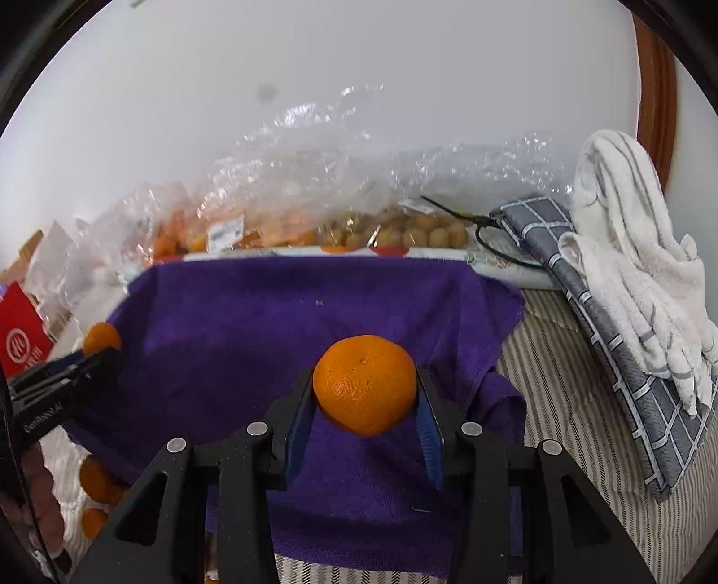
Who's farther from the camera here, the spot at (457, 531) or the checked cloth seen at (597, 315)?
checked cloth seen at (597, 315)
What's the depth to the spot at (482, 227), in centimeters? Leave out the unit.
28.1
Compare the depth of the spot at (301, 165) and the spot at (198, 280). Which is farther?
spot at (301, 165)
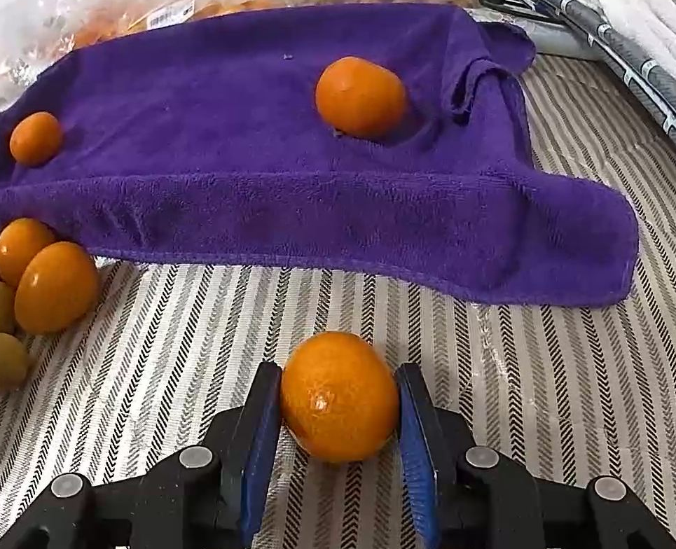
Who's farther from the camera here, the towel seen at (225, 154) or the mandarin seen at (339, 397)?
towel
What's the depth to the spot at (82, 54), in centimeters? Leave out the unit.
29.6
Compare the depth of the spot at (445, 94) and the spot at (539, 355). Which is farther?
spot at (445, 94)
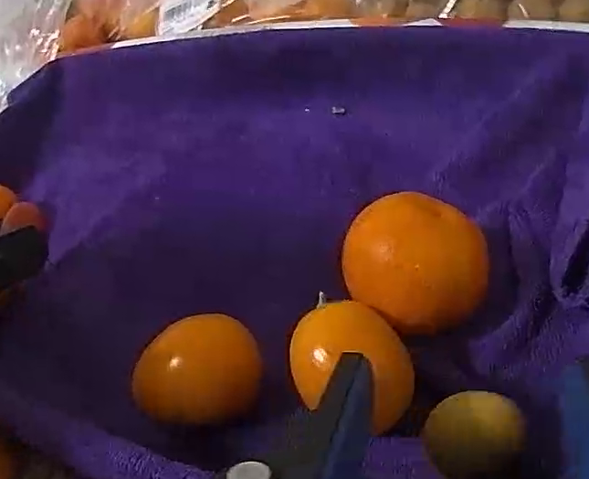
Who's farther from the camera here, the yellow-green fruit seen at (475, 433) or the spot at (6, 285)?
spot at (6, 285)
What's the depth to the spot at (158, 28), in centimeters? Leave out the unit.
36.3
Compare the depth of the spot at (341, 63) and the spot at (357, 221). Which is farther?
spot at (341, 63)
